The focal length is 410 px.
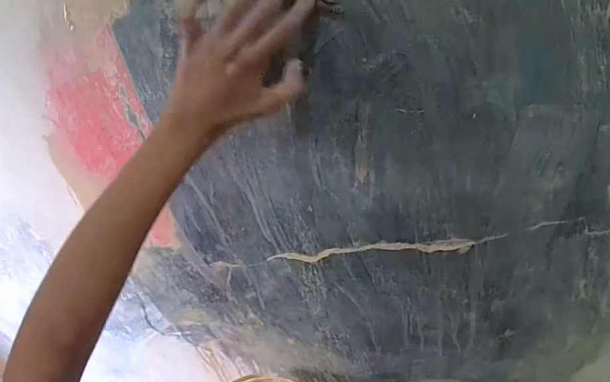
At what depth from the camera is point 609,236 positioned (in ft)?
1.355

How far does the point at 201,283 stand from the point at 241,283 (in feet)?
0.210

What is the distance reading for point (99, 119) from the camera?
0.445 meters

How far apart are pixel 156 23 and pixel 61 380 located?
333 millimetres

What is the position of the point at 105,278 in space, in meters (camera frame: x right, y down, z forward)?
(-0.151, 0.061, 0.279)

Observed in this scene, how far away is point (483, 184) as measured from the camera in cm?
41.8

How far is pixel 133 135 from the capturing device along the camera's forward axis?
454mm

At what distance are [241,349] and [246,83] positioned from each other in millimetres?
474

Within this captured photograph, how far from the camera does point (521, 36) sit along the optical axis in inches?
12.84

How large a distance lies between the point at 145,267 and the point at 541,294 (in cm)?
57.2

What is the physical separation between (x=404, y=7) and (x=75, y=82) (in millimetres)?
365

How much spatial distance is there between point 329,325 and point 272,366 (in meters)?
0.156

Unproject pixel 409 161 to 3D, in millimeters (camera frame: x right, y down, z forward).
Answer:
(109, -33, 420)

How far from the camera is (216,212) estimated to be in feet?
1.638

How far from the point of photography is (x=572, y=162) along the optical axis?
380 mm

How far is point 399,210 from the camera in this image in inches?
17.86

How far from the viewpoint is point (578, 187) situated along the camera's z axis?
392 mm

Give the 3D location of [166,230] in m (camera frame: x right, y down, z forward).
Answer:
(-0.184, 0.050, 0.524)
